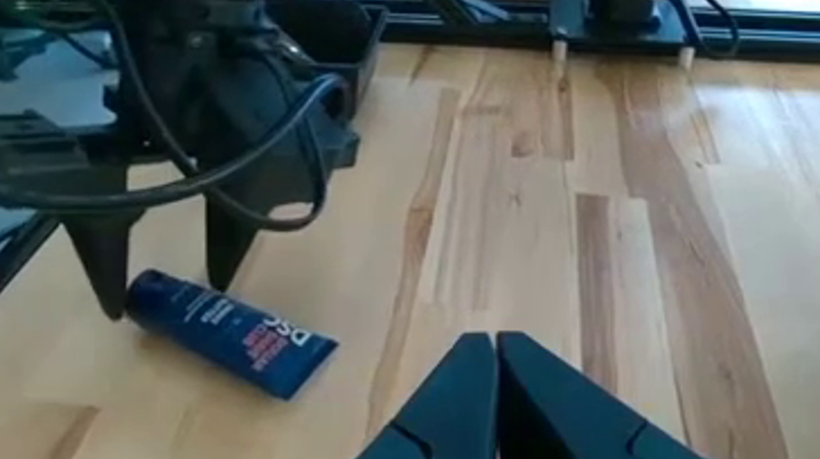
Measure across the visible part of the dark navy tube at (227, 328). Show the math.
Actual span ≈ 3.1 cm
Edge pixels: (214, 360), (239, 302)
Span in the image = √((239 - 214)² + (360 - 302)²) = 63 px
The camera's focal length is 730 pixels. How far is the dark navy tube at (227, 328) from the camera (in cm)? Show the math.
Depth = focal length · actual span / span in the image = 730 · 3.1 / 63 = 35.9 cm
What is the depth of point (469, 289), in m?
0.402
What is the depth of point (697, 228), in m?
0.442
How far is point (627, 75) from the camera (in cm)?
60.8
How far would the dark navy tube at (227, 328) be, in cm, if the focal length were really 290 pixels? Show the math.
Depth = focal length · actual span / span in the image = 290 · 3.1 / 63 = 14.3 cm
